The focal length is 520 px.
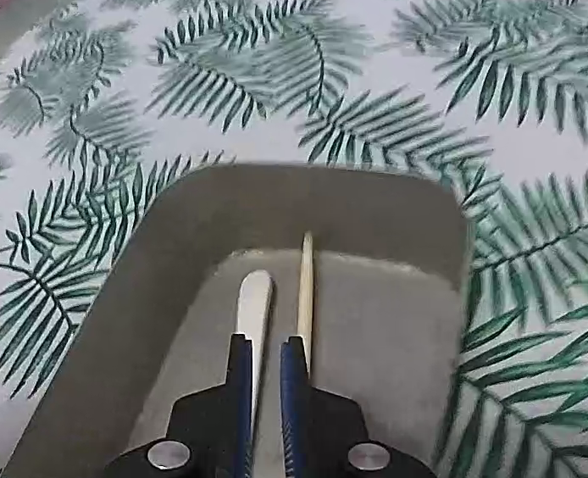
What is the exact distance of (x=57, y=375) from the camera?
6.26 inches

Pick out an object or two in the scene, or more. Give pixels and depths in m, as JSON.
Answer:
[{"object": "white fork", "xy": [253, 302], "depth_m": 0.216}, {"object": "grey tray", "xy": [113, 298], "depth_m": 0.185}]

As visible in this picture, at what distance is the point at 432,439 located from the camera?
0.171 meters

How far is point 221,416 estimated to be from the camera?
0.092m

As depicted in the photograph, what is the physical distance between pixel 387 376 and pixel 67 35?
1.735 ft

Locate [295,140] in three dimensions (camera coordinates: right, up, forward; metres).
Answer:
(0.001, 0.056, 0.294)

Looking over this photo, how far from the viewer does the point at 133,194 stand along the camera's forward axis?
0.985 feet

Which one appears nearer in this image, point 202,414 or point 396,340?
point 202,414

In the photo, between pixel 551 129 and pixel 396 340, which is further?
pixel 551 129

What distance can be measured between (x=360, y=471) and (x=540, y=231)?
17.2cm

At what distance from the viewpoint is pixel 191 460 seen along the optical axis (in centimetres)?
7.8

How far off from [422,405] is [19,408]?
184 mm

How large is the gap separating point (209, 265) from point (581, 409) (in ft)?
0.556

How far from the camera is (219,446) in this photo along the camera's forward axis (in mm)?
85

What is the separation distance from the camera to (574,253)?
0.202m

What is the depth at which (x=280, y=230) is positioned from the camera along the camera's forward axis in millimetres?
227

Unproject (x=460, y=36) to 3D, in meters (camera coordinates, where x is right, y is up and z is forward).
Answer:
(0.115, 0.136, 0.324)

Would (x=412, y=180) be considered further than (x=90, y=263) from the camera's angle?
No
